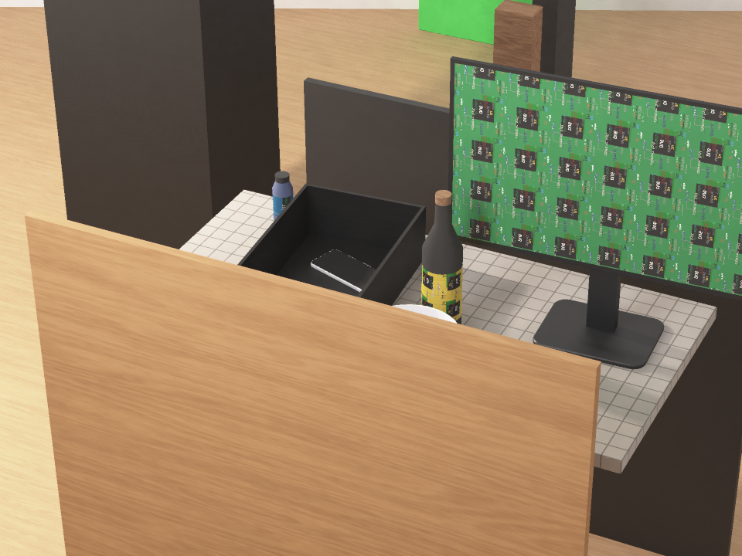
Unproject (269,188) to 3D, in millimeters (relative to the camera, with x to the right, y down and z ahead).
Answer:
(-277, -245, 5228)

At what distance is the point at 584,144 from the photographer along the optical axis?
11.284 feet

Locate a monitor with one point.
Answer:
[597,193]

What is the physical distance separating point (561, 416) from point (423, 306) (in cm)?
59.4

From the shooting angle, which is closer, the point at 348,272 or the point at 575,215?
the point at 575,215

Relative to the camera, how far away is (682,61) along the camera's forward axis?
6.69 m

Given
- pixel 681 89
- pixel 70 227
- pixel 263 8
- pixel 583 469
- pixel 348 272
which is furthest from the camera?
pixel 681 89

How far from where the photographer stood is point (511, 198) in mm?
3562

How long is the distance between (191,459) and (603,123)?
96.4 centimetres

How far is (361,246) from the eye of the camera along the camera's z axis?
154.21 inches

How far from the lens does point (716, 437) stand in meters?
4.26

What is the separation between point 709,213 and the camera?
11.187 ft

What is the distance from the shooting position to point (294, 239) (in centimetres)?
388.6

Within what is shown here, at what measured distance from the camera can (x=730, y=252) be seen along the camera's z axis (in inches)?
135.21

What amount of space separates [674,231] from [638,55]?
336.4cm

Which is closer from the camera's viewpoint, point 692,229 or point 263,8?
point 692,229

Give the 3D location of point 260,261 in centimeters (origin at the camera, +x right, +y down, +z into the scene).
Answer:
(-21.4, -3.2, 373.5)

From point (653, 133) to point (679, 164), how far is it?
0.07m
